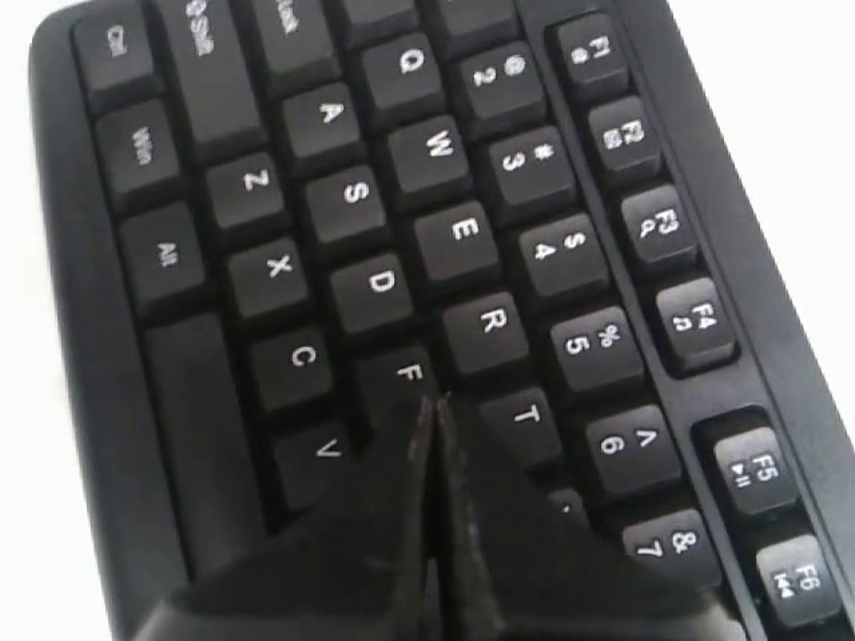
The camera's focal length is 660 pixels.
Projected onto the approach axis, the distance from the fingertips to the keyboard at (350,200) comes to 30 mm.
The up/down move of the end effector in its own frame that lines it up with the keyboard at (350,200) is 45 mm up.
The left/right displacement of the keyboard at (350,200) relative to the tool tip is 16 mm left.
